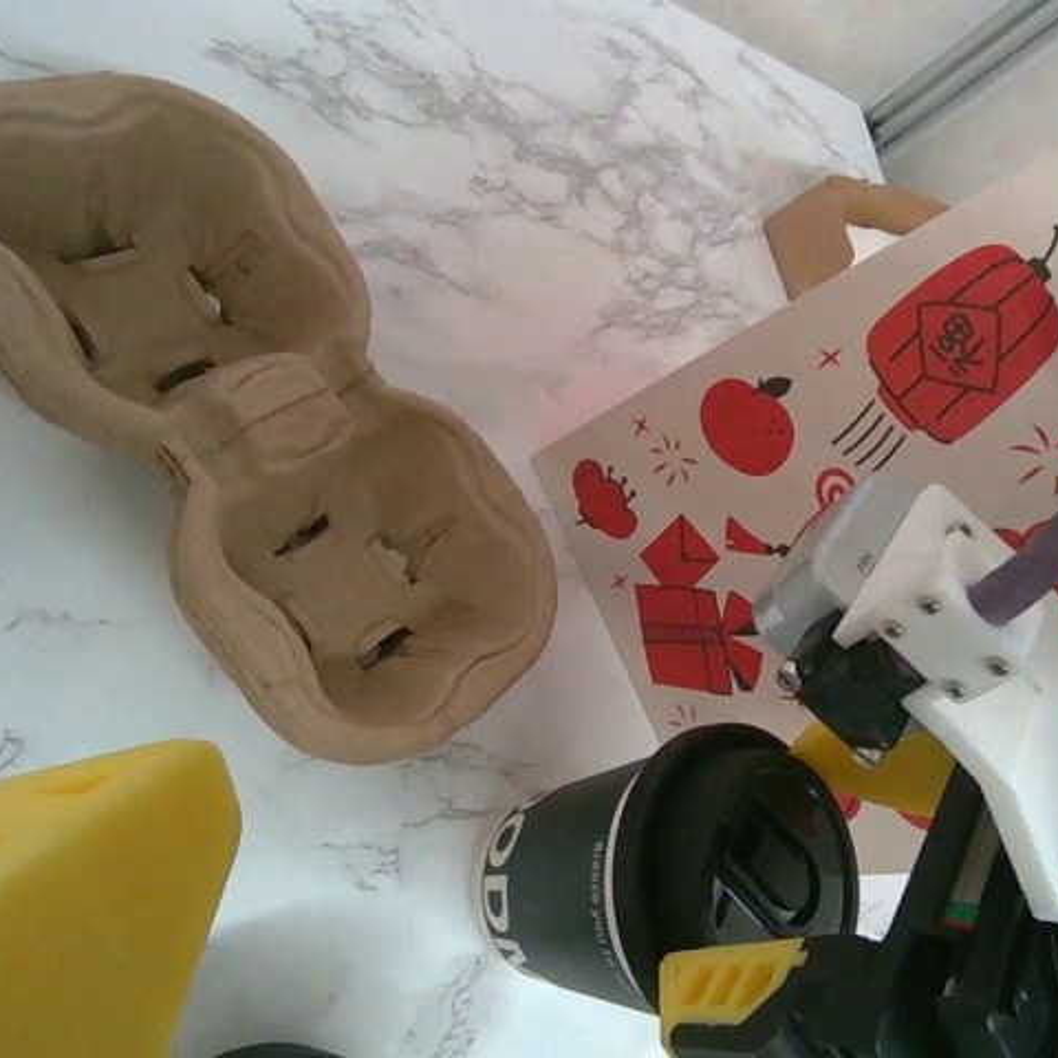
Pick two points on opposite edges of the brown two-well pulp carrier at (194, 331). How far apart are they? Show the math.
True size ≈ 21.3 cm
Endpoints: (10, 85), (479, 711)
Apparent size = √((479 − 10)² + (711 − 85)²) = 782 px
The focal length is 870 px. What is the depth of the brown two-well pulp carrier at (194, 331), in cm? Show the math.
Depth = focal length × true size ÷ apparent size = 870 × 21.3 ÷ 782 = 23.7 cm
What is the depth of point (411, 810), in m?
0.302
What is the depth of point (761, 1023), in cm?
16.4
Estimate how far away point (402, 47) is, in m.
0.410
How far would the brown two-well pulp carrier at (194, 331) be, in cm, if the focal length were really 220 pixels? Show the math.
Depth = focal length × true size ÷ apparent size = 220 × 21.3 ÷ 782 = 6.0 cm
